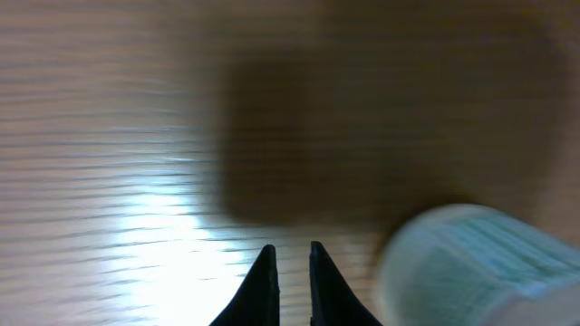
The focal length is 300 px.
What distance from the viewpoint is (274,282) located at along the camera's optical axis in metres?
0.072

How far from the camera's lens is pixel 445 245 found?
0.105 meters

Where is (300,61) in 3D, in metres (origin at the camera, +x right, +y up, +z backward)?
(0.004, 0.033, -0.097)

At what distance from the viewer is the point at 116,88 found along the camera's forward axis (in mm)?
92

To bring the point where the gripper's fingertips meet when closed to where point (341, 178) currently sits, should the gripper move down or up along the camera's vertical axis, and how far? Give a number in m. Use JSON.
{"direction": "up", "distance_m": 0.029}

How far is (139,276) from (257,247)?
4.5cm

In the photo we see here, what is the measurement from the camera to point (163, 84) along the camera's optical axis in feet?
0.306

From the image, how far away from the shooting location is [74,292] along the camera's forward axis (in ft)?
0.348

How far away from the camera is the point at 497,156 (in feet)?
0.375

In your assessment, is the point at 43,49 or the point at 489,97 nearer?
the point at 43,49

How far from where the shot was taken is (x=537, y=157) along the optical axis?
11.7cm

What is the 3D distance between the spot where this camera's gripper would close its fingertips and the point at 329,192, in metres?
0.032

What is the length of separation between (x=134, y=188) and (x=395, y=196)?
95 millimetres

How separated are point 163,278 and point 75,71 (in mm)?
76

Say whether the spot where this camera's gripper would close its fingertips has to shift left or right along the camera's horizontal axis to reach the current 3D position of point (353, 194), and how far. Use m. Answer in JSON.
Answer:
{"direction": "right", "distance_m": 0.025}

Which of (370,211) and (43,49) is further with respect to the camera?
(370,211)

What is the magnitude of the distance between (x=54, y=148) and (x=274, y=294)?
83 millimetres

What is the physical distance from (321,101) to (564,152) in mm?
103

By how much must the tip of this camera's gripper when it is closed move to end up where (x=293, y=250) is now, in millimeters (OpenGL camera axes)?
(2, 1, -18)

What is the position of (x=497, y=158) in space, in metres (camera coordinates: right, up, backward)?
(0.083, 0.001, -0.115)

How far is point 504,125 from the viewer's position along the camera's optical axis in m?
0.112

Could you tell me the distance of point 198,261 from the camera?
109 millimetres

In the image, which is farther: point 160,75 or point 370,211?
point 370,211

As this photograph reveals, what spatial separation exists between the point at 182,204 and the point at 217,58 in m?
0.051

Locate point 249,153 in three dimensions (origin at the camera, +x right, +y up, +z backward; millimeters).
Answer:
(-13, 3, -102)
